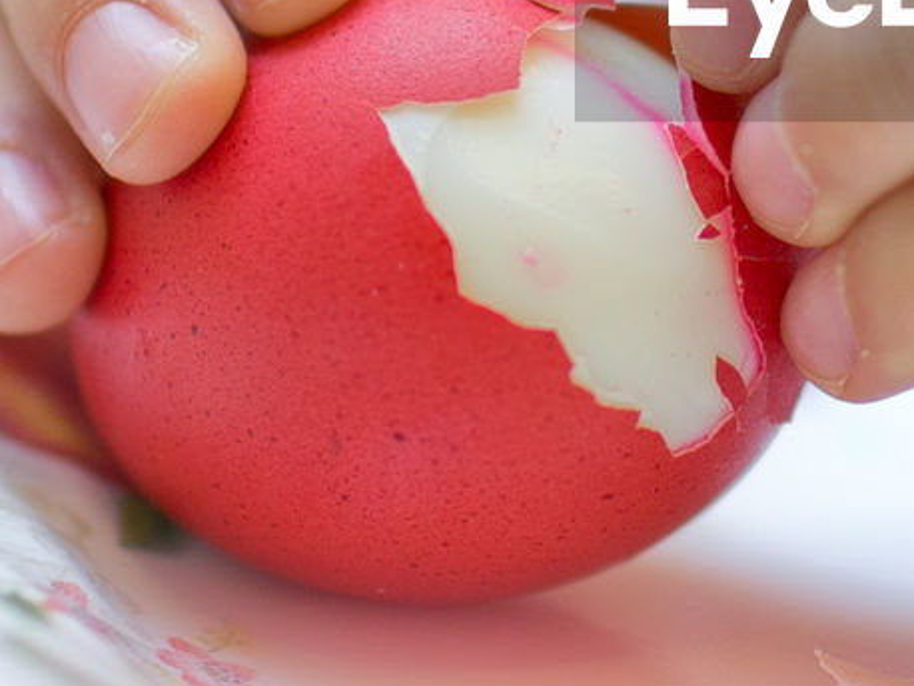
the cracked eggshell near (380, 334) range from camera - 10.1 inches.
the point at (887, 310) range from camera - 9.9 inches.
the point at (463, 70) observed depth - 10.3 inches.
the point at (206, 80) depth from viewpoint - 10.3 inches.
direct distance the point at (206, 80)–the cracked eggshell near (380, 334) - 0.9 inches.
